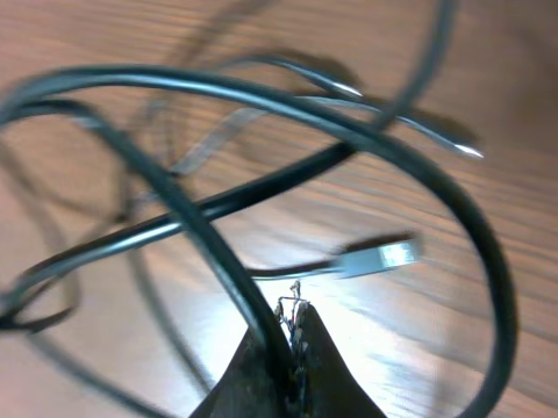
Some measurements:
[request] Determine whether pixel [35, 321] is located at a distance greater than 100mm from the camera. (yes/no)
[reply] yes
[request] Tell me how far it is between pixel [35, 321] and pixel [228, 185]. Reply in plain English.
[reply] ~207mm
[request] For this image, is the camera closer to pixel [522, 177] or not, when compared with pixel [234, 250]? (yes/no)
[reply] yes
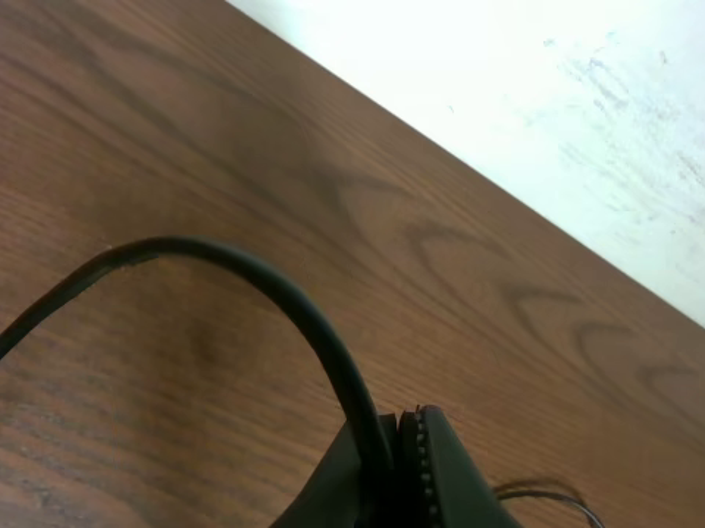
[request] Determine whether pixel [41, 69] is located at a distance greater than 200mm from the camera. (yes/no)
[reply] yes
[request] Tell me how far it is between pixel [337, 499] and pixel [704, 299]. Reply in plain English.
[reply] ~611mm
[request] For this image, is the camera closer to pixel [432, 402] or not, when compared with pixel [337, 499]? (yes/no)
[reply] no
